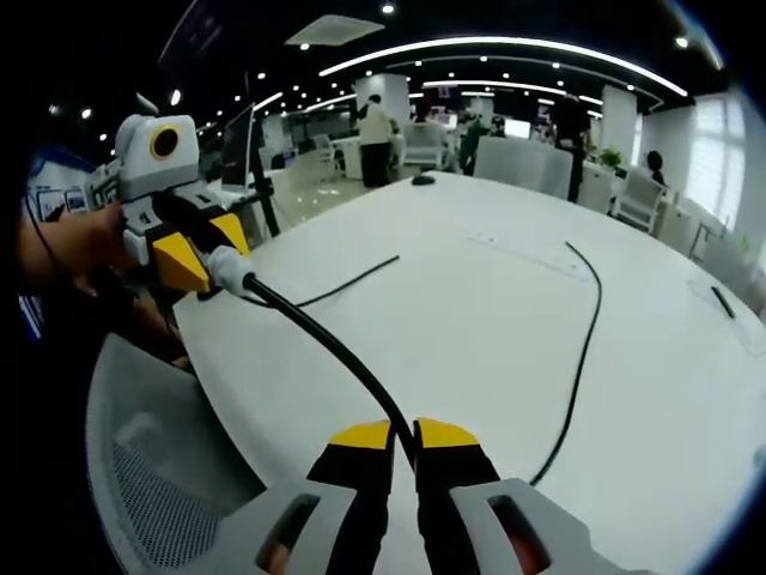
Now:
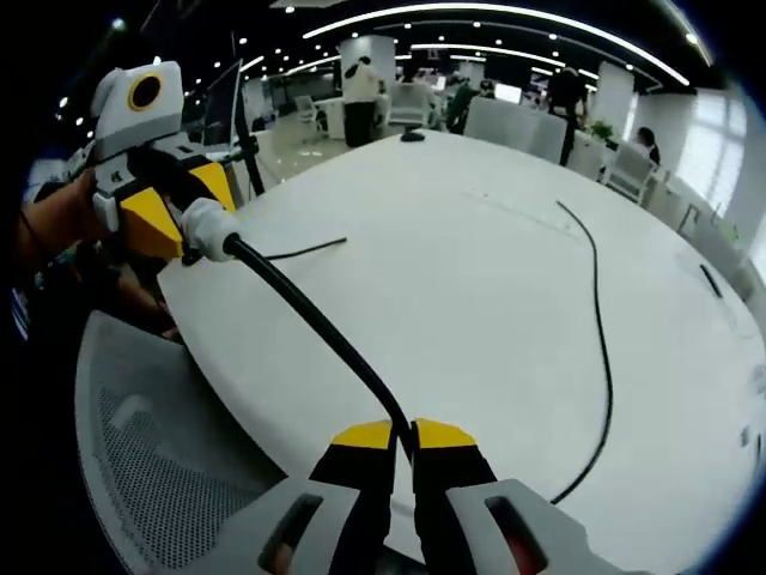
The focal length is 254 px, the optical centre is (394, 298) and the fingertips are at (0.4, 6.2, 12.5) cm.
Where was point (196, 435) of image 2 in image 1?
[198, 455]
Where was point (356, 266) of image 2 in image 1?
[366, 309]
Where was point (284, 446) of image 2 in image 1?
[281, 462]
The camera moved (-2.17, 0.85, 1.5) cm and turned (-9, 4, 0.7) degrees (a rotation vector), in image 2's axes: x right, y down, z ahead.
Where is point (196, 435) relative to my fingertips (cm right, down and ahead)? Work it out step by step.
In image 1: (198, 455)
Lens distortion: too large to triangulate
Depth by eye: about 17.9 cm
Right of the camera: about -21.1 cm
Down from the camera: about 14.7 cm
From the fingertips = (right, down, depth) - fingertips = (-21.1, 14.7, 17.9) - (0.4, 6.2, 12.5) = (-21.5, 8.5, 5.4) cm
Between the fingers? no
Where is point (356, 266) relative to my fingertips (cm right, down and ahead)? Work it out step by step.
In image 1: (366, 309)
Lens distortion: small
Without the rotation = (366, 309) rotated by (9, -4, -0.7) degrees = (348, 269)
Shift in x = 348 - 356 = -8 px, too small to triangulate
Depth by eye: about 36.4 cm
Right of the camera = (x - centre x) * depth / focal length = (356 - 394) * 36.4 / 254 = -5.4 cm
Down from the camera = (y - centre y) * depth / focal length = (266 - 298) * 36.4 / 254 = -4.6 cm
From the fingertips = (right, down, depth) - fingertips = (-5.4, -4.6, 36.4) - (0.4, 6.2, 12.5) = (-5.8, -10.8, 23.9) cm
Between the fingers? no
